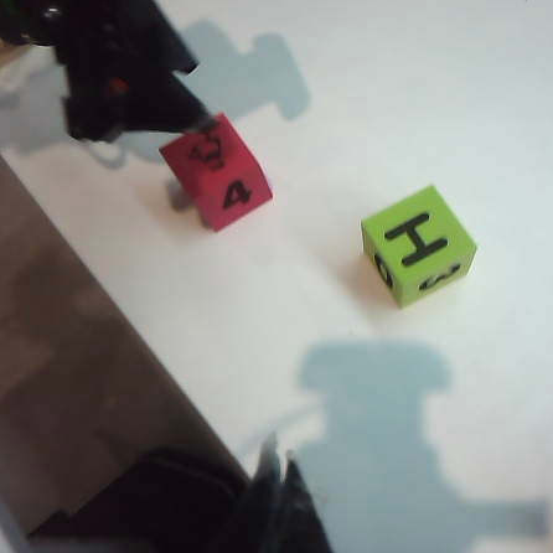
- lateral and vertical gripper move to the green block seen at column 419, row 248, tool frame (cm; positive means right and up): [5.5, -9.0]
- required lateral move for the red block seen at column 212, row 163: left
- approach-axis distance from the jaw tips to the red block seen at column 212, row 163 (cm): 28.0
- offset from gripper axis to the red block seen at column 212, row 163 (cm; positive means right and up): [-7.6, -6.0]
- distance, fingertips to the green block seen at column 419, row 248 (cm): 24.8
